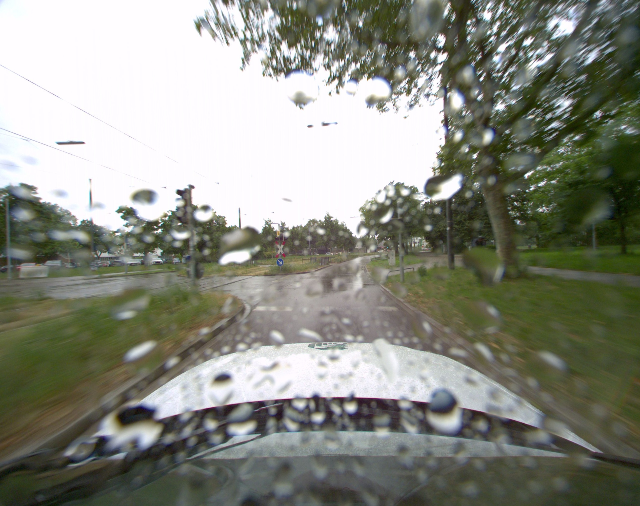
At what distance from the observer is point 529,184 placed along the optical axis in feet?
90.5

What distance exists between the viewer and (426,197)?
38.3 m

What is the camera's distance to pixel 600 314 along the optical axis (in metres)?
4.09

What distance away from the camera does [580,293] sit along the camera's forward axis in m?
5.54

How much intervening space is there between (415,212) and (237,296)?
1303 inches

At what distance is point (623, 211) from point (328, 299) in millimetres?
19762

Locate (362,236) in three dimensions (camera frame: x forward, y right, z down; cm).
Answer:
(7532, 1205, -464)

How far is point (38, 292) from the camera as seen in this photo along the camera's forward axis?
905 centimetres

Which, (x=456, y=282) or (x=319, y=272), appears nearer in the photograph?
(x=456, y=282)

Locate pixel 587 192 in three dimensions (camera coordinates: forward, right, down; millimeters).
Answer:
(13678, 15043, -3314)

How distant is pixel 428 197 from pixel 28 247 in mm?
47898

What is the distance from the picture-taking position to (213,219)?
40.2m

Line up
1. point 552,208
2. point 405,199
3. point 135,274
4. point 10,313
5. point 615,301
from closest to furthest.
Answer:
point 615,301
point 10,313
point 552,208
point 135,274
point 405,199

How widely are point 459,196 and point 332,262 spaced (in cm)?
1872

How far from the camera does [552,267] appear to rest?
10835mm

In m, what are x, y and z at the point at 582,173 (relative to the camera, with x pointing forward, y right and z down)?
(14.71, 15.84, -4.72)

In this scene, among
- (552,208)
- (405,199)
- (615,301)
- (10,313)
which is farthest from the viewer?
(405,199)

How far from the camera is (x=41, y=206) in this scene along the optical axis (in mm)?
24413

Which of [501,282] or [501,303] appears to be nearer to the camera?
[501,303]

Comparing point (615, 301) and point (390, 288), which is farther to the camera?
point (390, 288)

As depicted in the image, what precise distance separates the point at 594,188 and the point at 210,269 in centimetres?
2754

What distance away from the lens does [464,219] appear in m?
30.5

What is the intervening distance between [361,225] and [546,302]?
177 feet
